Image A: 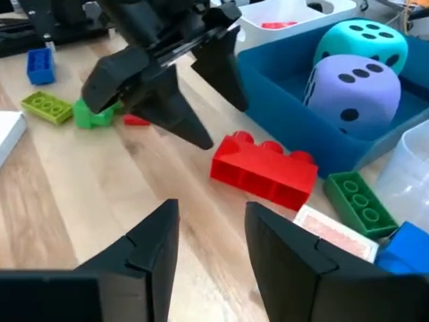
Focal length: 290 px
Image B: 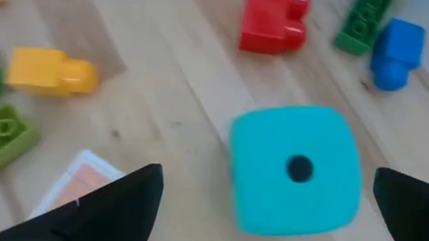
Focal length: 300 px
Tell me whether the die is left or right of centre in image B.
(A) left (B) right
(B)
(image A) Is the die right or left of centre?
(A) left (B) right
(B)
